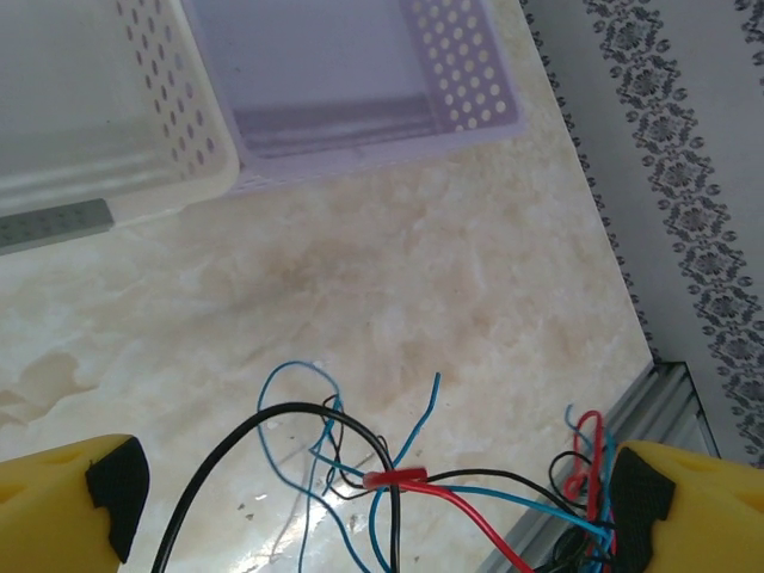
* **the white basket near (112, 118) depth value:** 27.7 centimeters
* **planar TCP move to the white basket near (112, 118):** left 15.8 centimeters, up 4.2 centimeters
* **the lilac basket near (332, 86) left or right of hand:** left
